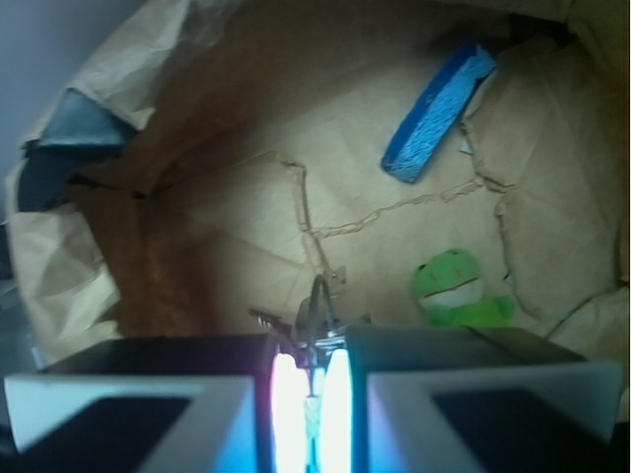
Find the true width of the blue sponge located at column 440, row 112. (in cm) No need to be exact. Approx. 2 centimetres
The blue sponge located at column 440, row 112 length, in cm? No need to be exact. Approx. 8 centimetres
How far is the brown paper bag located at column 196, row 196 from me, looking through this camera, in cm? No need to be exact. Approx. 20 centimetres
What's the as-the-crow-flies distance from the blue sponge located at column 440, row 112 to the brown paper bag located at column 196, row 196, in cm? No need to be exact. Approx. 14 centimetres
